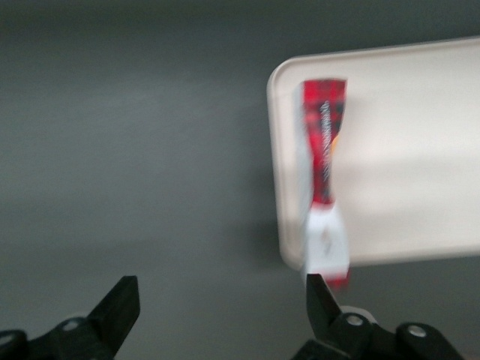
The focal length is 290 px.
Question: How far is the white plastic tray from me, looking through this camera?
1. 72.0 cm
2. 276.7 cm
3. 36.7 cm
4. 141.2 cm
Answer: 3. 36.7 cm

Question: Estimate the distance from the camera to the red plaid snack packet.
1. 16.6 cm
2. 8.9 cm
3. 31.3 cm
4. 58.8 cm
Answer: 3. 31.3 cm

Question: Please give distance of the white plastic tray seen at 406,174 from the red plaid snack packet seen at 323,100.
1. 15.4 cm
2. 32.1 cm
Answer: 1. 15.4 cm

